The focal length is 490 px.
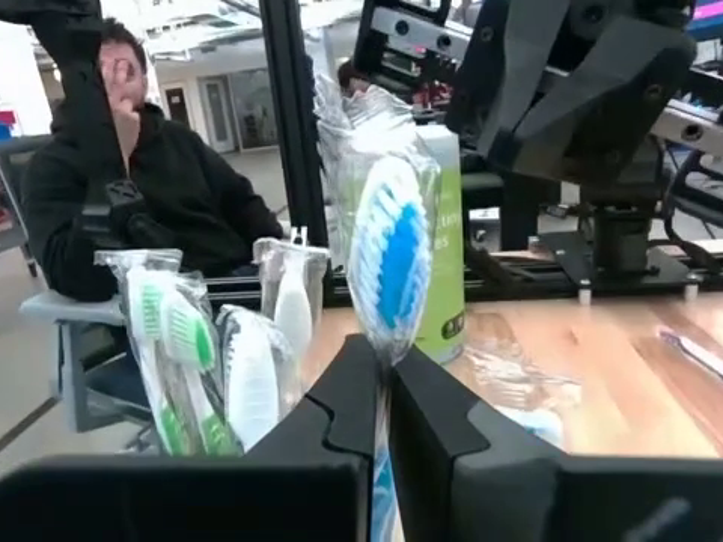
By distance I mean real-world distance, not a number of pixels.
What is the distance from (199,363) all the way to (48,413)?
224.3 centimetres

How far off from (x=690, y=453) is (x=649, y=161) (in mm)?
289

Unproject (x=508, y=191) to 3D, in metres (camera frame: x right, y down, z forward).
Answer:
(0.291, -0.158, 0.996)

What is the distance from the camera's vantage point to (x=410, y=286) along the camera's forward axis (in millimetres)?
85

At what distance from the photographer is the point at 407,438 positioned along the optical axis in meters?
0.079

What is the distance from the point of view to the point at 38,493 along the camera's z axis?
3.3 cm

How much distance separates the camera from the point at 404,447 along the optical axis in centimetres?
8.2

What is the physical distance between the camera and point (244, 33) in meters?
4.417

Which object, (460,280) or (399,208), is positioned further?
(460,280)

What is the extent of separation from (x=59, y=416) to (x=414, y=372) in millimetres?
2292

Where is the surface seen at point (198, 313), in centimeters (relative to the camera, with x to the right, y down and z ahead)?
(-5.4, 1.4, 15.9)

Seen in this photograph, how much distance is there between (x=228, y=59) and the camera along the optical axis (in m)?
4.453

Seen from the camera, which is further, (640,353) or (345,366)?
(640,353)

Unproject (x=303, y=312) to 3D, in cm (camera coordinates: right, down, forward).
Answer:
(-1.9, 1.4, 16.1)

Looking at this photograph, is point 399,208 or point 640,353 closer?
point 399,208

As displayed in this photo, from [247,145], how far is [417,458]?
497.3 cm

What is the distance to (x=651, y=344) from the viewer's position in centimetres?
46.9

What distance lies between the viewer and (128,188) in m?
0.621

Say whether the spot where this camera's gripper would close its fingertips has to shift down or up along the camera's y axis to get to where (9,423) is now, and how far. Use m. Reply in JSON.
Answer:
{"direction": "down", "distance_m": 0.604}

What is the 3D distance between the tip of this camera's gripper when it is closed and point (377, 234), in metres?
0.035

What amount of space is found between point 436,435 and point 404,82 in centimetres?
19.9

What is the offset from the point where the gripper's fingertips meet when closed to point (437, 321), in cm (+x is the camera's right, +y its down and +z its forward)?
(6.4, 2.7, 34.0)

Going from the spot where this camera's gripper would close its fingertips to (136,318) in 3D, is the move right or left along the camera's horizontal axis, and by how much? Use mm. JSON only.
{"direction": "left", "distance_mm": 85}

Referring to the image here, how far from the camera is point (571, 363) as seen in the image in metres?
0.450

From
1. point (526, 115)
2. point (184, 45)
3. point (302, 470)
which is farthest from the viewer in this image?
point (184, 45)

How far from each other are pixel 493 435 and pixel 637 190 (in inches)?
21.39

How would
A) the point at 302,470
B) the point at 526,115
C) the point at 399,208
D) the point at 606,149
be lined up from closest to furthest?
the point at 302,470 < the point at 399,208 < the point at 526,115 < the point at 606,149
